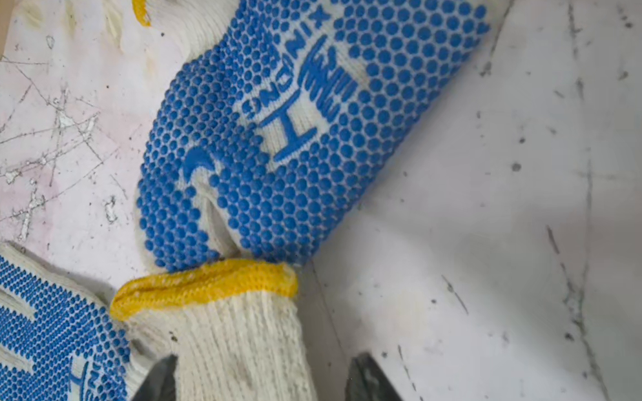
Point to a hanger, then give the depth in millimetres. I'd need a view that shows the hanger, and this one doesn't.
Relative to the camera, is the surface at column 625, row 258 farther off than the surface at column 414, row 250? nope
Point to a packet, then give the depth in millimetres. I can't tell, because I don't see any packet.
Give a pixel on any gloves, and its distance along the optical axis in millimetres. column 300, row 93, 136 millimetres
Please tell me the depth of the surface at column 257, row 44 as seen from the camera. 145 millimetres
